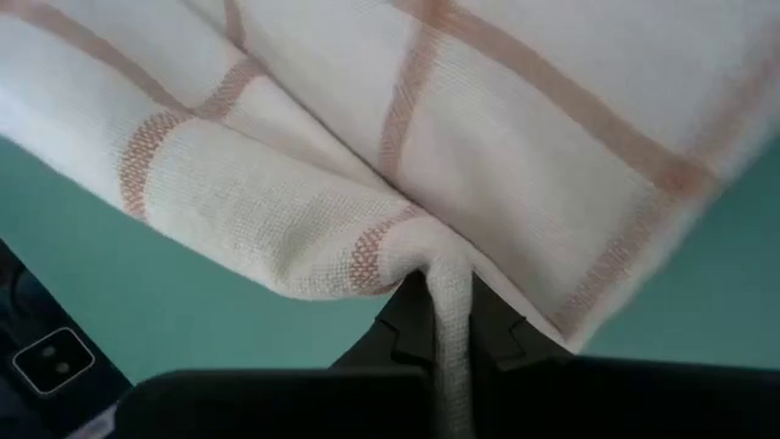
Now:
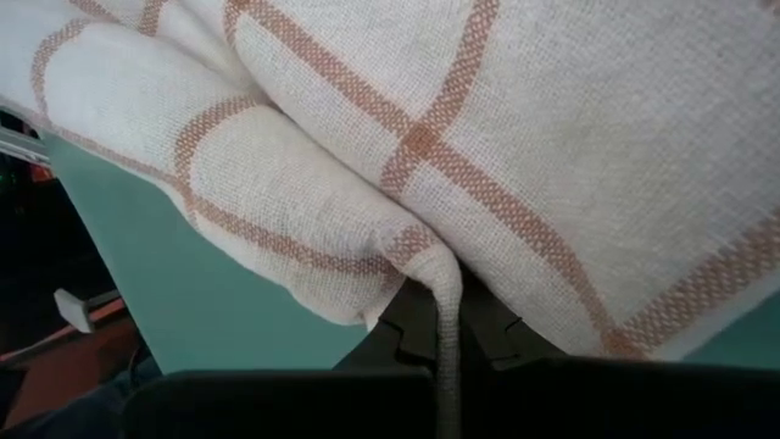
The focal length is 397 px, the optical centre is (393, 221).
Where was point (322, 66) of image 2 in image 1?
out of view
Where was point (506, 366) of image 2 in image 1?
on the gripper
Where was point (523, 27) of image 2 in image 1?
out of view
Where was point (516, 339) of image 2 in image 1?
on the gripper
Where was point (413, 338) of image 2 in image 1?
on the gripper
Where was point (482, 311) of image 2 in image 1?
on the gripper
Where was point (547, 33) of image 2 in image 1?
out of view
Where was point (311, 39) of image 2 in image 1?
out of view
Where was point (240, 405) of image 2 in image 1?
on the gripper
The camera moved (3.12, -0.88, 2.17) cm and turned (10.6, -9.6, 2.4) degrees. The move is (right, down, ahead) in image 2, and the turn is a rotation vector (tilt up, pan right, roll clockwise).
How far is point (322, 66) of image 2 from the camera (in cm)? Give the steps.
Match in image 1: out of view, so can't triangulate
Depth by eye: about 10.5 cm
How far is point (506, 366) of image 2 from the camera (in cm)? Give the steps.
Match in image 1: it moves with the camera, so can't triangulate
Depth by eye: about 5.9 cm
